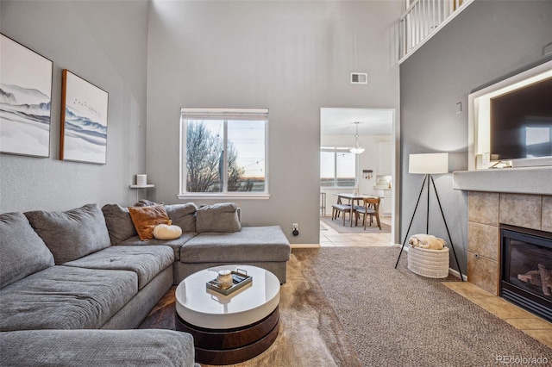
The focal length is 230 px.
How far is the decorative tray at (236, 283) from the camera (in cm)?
164.8
